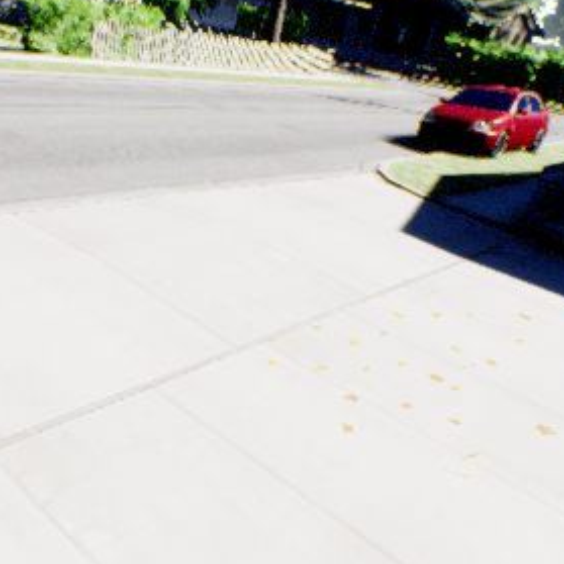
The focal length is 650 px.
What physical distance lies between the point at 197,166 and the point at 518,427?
6.84 metres

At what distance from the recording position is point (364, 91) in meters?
30.1

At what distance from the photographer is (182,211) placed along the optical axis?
26.0 ft

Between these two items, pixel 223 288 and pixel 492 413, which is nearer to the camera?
pixel 492 413

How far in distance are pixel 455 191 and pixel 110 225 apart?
7484mm

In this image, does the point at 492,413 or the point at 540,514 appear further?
the point at 492,413

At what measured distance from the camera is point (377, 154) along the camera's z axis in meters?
15.2

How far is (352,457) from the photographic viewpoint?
4.19 meters

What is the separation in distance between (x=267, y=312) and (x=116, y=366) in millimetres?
1812

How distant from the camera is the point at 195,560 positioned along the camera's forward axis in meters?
3.07

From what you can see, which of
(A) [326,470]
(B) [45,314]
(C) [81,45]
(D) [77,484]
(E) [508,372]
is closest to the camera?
(D) [77,484]

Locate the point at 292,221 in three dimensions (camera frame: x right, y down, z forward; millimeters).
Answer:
(80, -782, 8509)

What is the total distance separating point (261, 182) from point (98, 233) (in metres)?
4.17

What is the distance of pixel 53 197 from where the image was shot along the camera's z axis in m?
7.49

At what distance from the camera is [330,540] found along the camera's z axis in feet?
11.3

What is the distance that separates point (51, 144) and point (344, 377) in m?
6.91

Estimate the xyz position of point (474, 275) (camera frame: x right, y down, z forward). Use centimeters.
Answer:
(223, -7, 828)

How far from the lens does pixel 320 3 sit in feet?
209

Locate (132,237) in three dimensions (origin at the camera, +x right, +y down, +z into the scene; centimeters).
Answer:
(-160, -47, 667)

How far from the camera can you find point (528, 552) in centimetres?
381

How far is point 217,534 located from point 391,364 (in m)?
2.63

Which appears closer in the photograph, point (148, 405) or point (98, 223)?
point (148, 405)

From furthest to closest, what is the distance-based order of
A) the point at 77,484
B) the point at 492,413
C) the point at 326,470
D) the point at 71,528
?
the point at 492,413
the point at 326,470
the point at 77,484
the point at 71,528
